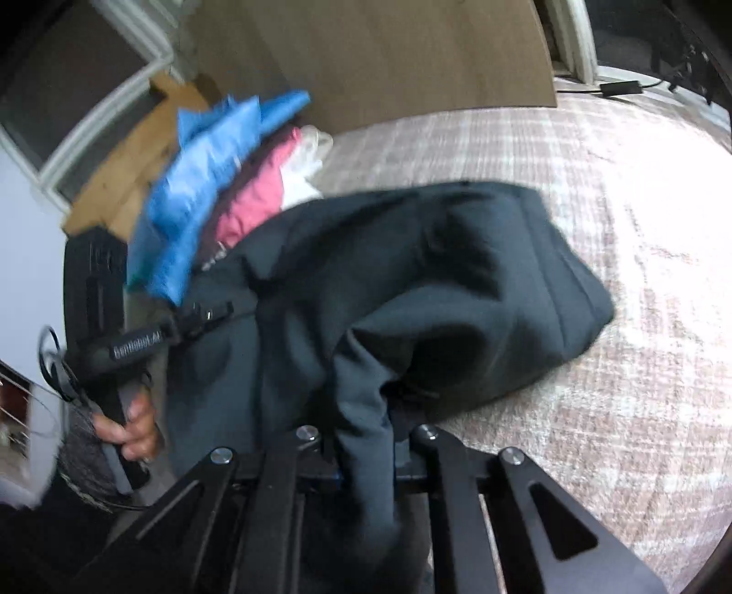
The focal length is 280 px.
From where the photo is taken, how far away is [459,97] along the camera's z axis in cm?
26.2

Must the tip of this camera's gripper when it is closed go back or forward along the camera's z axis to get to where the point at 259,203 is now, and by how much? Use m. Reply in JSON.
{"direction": "forward", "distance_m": 0.141}

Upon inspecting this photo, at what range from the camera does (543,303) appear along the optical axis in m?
0.11

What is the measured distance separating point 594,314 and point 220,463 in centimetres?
17.0

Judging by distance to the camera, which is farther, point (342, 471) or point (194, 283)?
point (194, 283)

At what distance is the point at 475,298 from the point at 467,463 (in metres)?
0.07

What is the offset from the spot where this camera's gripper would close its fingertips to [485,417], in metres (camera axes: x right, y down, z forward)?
(0.067, 0.027, 0.012)

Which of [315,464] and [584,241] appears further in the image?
[584,241]

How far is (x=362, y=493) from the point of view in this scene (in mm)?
75

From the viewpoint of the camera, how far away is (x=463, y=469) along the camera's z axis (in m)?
0.06

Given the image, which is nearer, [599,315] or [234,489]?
[234,489]

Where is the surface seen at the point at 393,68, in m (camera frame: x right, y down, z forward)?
(0.035, -0.297, 0.256)

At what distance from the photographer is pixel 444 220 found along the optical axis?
14.0 centimetres

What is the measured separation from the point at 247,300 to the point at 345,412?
0.15 meters

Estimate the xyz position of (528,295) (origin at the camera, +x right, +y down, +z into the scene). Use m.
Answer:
(0.070, -0.005, 0.106)

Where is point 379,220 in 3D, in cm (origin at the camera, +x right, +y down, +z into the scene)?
(0.9, -5.2, 16.7)

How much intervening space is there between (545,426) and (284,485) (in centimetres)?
13.7

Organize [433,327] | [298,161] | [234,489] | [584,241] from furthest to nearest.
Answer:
[298,161] > [584,241] > [433,327] > [234,489]

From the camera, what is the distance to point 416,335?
103 millimetres

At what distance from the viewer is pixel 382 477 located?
0.08 metres

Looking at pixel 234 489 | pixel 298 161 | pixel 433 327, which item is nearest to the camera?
pixel 234 489

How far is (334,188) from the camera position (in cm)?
32.7

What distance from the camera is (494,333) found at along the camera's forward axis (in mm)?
101

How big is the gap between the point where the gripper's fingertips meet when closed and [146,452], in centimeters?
16.4

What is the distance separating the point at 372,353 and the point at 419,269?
0.06 meters

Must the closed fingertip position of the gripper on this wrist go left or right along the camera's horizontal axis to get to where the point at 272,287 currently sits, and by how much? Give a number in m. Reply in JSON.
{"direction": "left", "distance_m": 0.068}

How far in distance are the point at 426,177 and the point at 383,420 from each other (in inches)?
9.76
